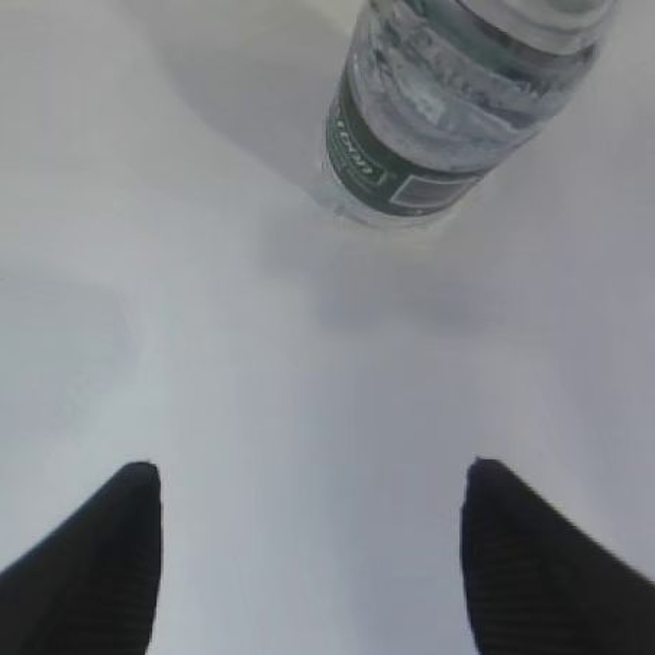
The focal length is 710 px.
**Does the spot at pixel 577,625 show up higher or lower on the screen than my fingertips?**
lower

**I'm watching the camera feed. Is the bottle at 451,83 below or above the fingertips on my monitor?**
above

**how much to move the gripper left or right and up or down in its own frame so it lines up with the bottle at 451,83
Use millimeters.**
32 millimeters to the right, 66 millimeters up

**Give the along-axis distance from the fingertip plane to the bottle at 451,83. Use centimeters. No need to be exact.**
7 centimeters

